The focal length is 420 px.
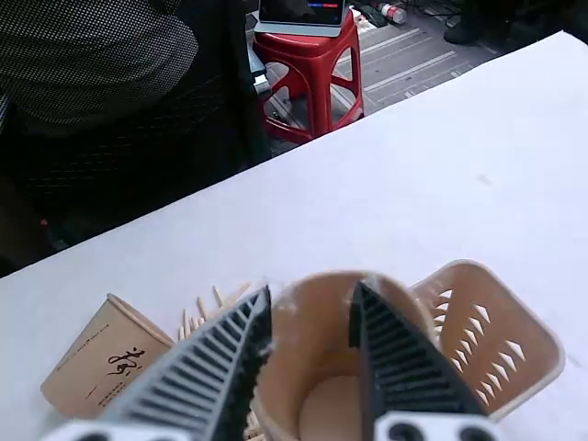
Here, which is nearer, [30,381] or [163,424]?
[163,424]

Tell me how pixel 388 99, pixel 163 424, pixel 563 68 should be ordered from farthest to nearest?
pixel 388 99 → pixel 563 68 → pixel 163 424

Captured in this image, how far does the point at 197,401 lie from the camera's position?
8.9 centimetres

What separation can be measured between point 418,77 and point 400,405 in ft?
5.517

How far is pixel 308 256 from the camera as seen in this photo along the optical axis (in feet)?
1.286

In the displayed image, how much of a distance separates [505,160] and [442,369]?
397 mm

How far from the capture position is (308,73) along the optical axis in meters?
1.132

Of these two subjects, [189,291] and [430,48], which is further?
[430,48]

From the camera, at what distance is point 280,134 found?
1.343m

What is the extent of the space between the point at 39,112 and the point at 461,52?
5.208 ft

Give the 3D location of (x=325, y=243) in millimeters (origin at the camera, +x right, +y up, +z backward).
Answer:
(39, -27, -397)

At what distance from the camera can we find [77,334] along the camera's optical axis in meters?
0.373

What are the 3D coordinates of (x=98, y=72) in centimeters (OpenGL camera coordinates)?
(-22.0, 17.0, -49.7)

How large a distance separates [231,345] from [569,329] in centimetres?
35.6

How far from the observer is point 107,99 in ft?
1.761

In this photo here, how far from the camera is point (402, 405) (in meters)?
0.087

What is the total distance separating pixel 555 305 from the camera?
0.361 metres

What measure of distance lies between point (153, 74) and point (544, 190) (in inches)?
18.33

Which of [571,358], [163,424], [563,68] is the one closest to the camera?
[163,424]

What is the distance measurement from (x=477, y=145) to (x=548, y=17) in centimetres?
141.6

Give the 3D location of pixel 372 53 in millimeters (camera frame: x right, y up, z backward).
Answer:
(352, 650, -1683)

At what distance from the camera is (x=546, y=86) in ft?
1.563

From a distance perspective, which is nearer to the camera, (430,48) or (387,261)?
(387,261)
